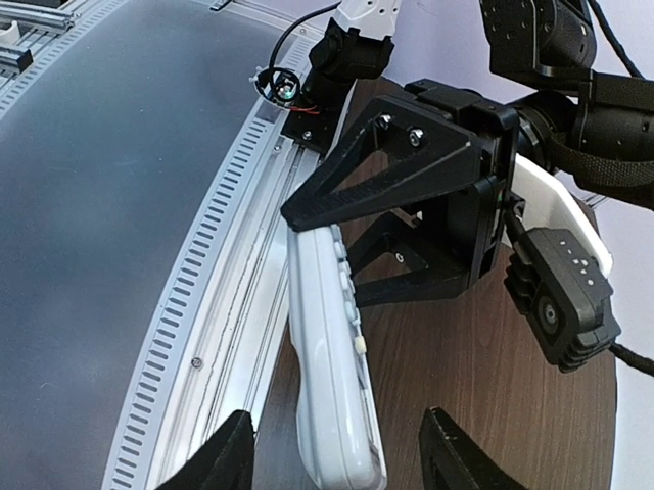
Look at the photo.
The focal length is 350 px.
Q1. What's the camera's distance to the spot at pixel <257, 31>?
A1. 0.526 metres

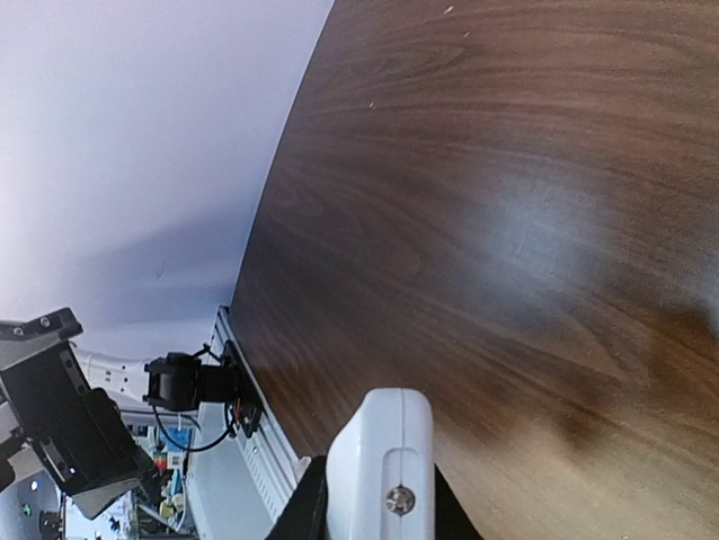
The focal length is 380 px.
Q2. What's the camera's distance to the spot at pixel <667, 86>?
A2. 0.154 metres

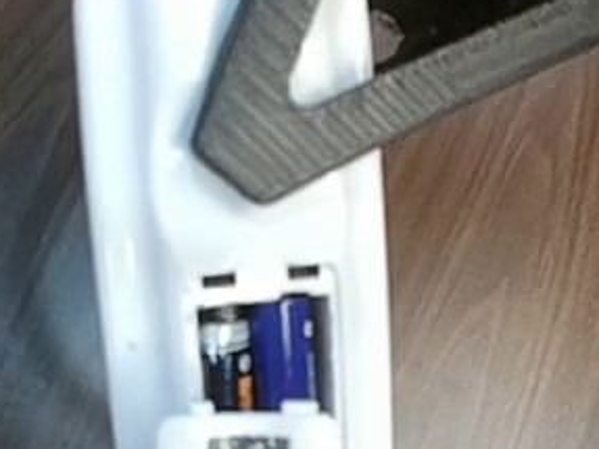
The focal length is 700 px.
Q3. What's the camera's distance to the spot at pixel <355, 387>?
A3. 0.110 metres

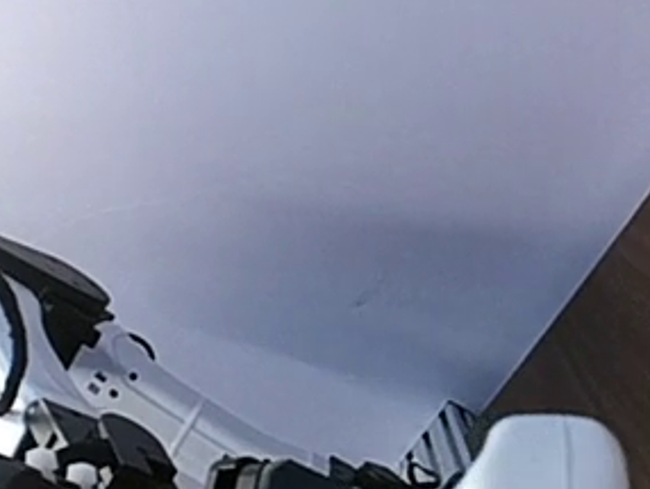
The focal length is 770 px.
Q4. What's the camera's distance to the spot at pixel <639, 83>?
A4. 0.671 metres

